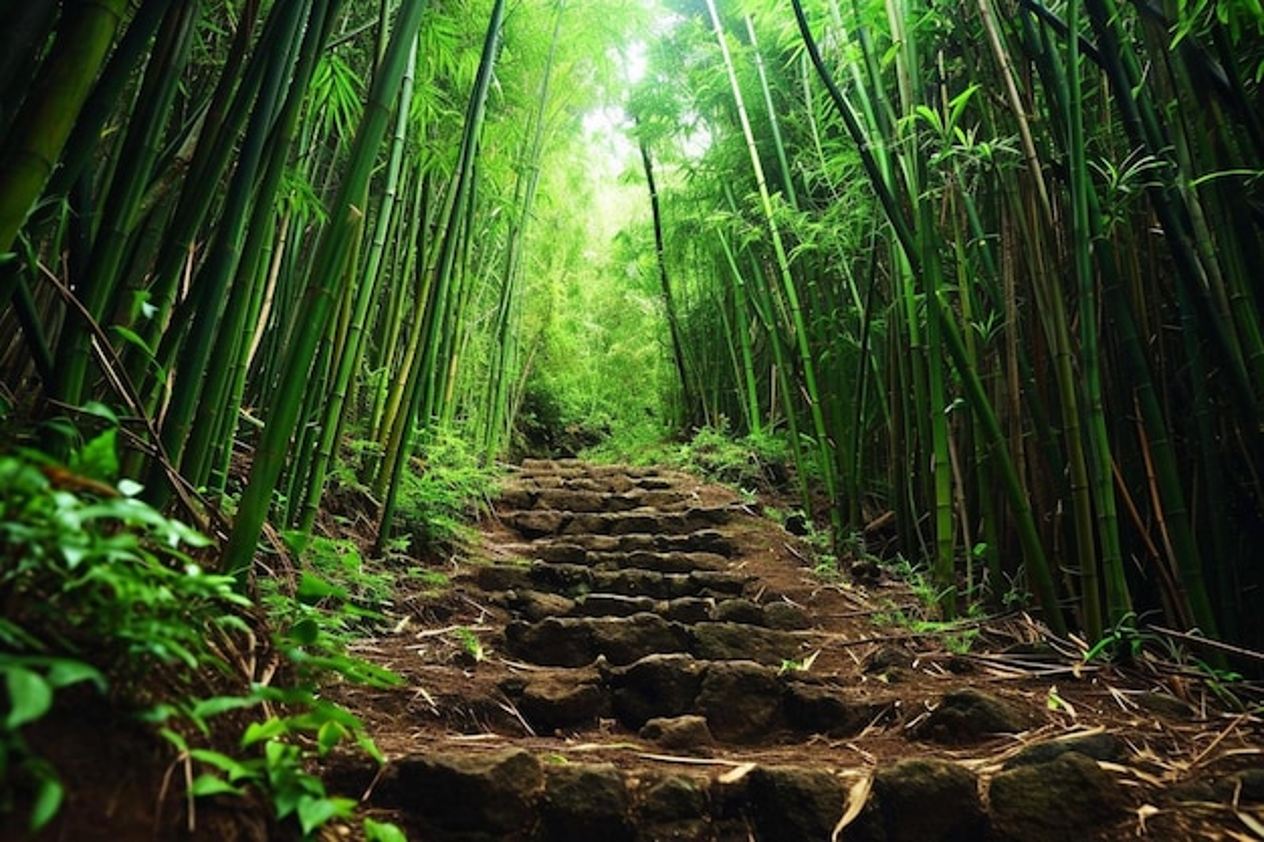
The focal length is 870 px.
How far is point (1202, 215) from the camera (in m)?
2.317
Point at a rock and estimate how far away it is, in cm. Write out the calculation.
Position in the image: (467, 792)
Endpoints: (376, 788), (538, 796)
Apparent size = √((538 - 376)² + (796 - 788)²) = 162 px
Actual size ≈ 30.5 cm
Distance = focal length · actual size / apparent size = 870 · 30.5 / 162 = 163.8 cm
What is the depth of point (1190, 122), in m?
2.351
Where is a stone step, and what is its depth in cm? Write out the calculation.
Position in the image: (697, 697)
Endpoints: (503, 693), (895, 709)
Apparent size = √((895 - 503)² + (709 - 693)²) = 392 px
Actual size ≈ 107.2 cm
Distance = focal length · actual size / apparent size = 870 · 107.2 / 392 = 237.9 cm
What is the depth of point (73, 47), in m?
1.260
